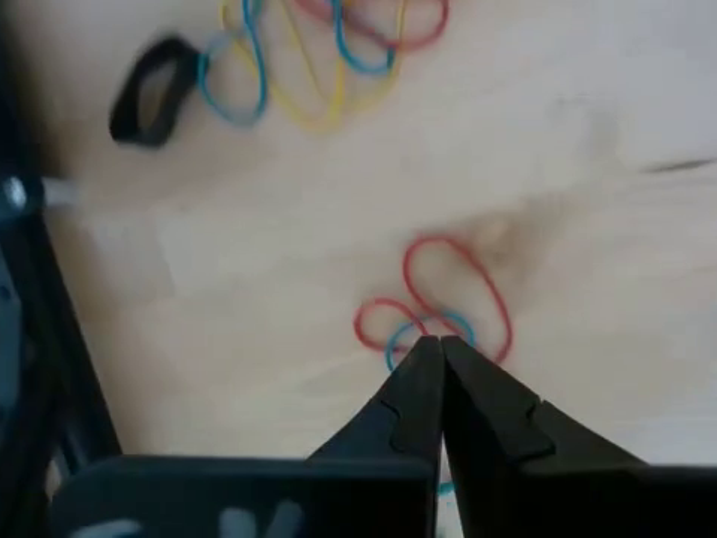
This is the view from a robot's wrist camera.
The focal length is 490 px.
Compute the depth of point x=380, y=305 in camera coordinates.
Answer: 0.217 m.
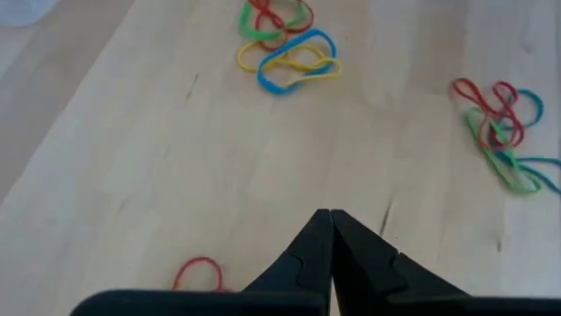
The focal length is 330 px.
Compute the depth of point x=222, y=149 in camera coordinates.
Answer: 0.232 m.
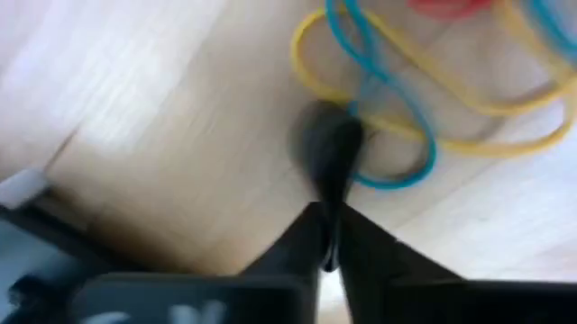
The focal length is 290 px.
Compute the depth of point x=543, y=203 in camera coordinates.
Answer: 0.098 m.
